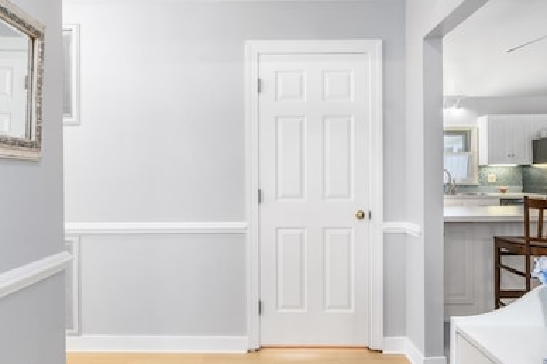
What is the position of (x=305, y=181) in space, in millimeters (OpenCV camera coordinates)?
(222, -3, 3111)

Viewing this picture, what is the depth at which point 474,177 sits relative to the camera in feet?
23.0

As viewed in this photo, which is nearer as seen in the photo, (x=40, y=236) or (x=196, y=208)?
(x=40, y=236)

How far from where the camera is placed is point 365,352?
3.06m

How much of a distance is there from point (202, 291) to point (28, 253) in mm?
1624

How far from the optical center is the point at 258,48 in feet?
10.1

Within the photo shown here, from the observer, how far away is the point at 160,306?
3052 mm

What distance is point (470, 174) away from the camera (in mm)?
7011

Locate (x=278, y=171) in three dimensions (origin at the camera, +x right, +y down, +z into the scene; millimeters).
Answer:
(31, -74, 3105)

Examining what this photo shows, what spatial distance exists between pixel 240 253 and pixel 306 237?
486 mm

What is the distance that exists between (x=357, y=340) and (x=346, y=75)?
1.89 m

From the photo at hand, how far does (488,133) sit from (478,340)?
6.30m

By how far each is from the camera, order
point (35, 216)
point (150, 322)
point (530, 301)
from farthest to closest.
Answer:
1. point (150, 322)
2. point (35, 216)
3. point (530, 301)

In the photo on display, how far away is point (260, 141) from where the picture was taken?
3.09m

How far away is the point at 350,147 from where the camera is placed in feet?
10.2

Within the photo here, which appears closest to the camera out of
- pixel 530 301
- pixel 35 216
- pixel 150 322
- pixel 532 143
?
pixel 530 301

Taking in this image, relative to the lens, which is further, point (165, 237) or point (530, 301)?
point (165, 237)

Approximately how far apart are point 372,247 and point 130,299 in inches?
69.2

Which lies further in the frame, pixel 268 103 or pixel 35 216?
pixel 268 103

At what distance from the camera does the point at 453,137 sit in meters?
7.06

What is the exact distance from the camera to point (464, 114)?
7.01m

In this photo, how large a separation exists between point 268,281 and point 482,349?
6.93ft

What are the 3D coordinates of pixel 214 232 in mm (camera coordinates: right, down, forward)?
(-417, 355, 3061)
